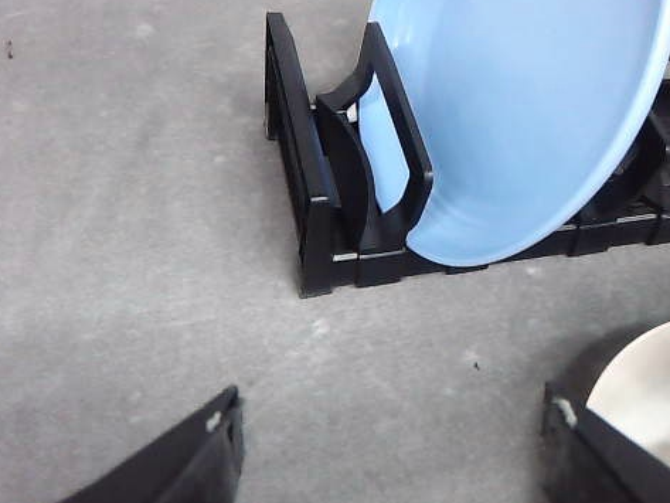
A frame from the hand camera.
farther from camera: the point at (521,47) than the point at (439,89)? (yes/no) Answer: No.
How far would I have to move to get from the point at (458,498) to the point at (176,390) in a straight line? No need to be exact. Answer: 135 mm.
How far away does the point at (203,160) sit from the point where this was shot? No need to be exact. Answer: 374 mm.
Estimate the distance between the camera and the point at (176,390). No need to be exact. Answer: 299 mm.
What distance separates the point at (521,47) from the point at (286,65)? No need to be exact. Answer: 111 mm.
What's the z-distance of the point at (293,500) from the camera? No need to be exact. Answer: 277 mm.
